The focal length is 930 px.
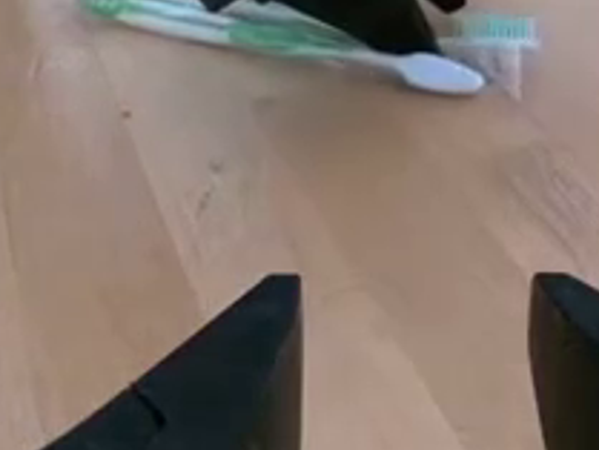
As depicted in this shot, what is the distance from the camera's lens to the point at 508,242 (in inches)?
11.32

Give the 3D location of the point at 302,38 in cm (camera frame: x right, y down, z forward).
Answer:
(0.1, -7.7, 37.6)

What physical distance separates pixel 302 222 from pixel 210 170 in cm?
4.2

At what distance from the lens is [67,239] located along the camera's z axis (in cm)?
29.0

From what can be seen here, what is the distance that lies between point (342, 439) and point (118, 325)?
0.237 ft

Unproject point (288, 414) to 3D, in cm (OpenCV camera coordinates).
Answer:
(-0.1, 1.8, 9.2)

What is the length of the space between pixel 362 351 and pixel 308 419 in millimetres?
27

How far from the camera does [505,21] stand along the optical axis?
0.383 meters

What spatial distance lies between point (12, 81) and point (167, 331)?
0.514 ft

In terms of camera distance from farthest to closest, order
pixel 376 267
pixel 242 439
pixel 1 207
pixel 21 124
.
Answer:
pixel 21 124, pixel 1 207, pixel 376 267, pixel 242 439

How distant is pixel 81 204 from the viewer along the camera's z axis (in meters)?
0.305

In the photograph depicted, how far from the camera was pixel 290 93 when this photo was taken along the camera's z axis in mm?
359

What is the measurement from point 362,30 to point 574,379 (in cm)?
28.2

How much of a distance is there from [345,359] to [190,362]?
173mm

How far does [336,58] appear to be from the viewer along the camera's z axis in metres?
0.376

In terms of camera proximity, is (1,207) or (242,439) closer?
(242,439)

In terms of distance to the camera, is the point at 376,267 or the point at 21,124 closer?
the point at 376,267

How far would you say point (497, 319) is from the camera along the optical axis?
262 millimetres

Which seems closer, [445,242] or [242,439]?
[242,439]

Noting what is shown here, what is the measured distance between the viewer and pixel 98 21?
40.5cm

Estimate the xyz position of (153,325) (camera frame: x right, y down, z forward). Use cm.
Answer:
(-4.0, 2.7, 26.2)

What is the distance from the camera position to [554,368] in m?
0.097

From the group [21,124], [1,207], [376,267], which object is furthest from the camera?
[21,124]
